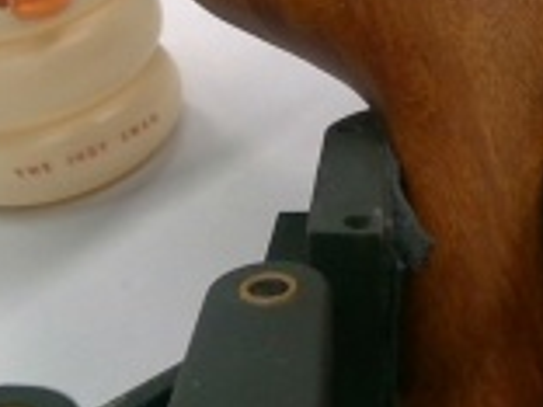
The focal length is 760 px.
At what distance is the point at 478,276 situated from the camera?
0.08m

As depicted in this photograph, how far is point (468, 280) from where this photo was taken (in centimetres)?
8.0

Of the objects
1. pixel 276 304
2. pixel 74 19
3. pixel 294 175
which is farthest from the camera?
pixel 294 175

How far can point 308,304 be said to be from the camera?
0.07 metres

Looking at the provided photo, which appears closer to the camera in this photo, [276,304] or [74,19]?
[276,304]

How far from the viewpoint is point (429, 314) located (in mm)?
82

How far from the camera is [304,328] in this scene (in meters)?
0.06

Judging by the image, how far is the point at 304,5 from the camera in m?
0.09

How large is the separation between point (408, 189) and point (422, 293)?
0.038 ft

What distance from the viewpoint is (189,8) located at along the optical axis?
418 mm

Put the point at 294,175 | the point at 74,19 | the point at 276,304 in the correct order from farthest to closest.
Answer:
the point at 294,175 → the point at 74,19 → the point at 276,304

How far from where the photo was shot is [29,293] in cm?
26.0

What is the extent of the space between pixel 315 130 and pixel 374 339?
0.24 metres

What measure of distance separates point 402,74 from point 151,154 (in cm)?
23.7

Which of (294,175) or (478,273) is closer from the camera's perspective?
(478,273)

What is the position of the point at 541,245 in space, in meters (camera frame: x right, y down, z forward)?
(0.030, 0.005, 0.081)

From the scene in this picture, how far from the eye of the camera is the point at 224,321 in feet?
0.22

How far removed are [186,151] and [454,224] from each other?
0.24 m

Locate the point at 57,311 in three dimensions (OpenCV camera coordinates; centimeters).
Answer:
(-6.5, 3.3, 25.2)

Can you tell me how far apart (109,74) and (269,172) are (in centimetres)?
6.7

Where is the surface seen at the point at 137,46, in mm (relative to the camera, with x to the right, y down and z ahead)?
(-46, -56, 277)

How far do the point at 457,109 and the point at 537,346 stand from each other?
2.7 centimetres
